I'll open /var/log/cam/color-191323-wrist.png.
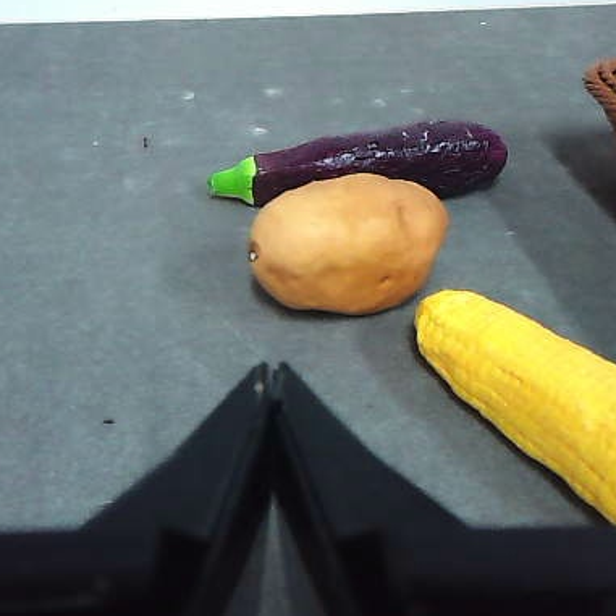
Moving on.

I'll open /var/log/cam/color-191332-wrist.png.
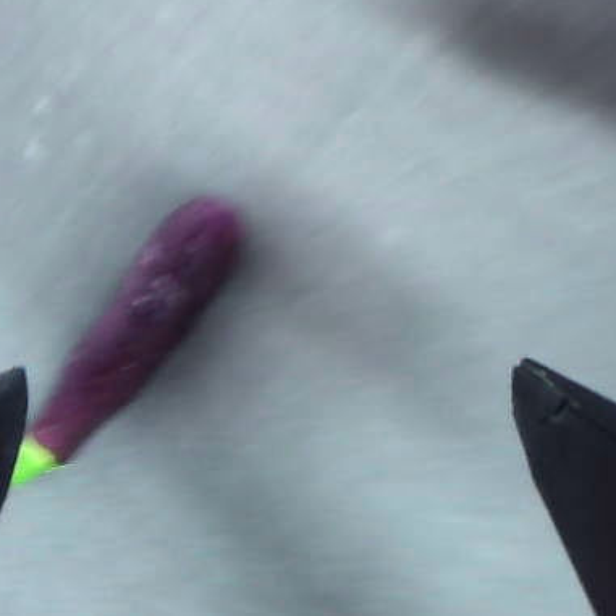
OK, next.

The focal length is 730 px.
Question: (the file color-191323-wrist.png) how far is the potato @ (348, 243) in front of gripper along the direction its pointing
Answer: 7 inches.

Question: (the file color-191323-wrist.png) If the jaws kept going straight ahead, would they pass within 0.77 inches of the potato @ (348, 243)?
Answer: No.

